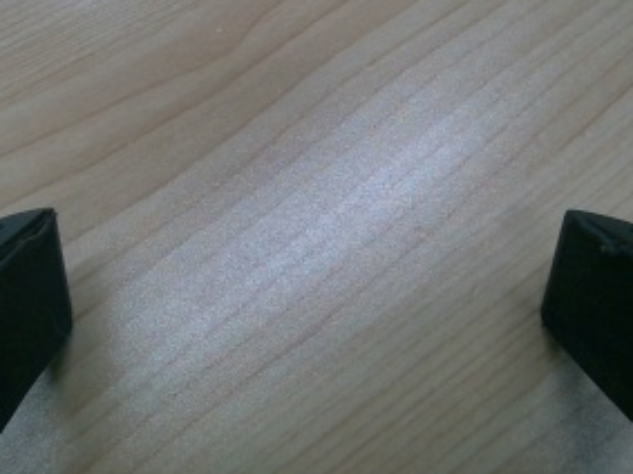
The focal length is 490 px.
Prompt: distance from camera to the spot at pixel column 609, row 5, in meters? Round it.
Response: 0.14 m

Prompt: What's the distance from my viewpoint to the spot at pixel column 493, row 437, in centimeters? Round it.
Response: 9 cm

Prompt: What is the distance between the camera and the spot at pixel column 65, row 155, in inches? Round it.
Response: 4 in

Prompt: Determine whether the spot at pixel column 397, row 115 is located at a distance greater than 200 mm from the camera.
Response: no

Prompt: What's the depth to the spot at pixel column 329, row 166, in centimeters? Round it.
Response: 11 cm

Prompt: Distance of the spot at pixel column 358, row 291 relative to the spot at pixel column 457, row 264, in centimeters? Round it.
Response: 2 cm

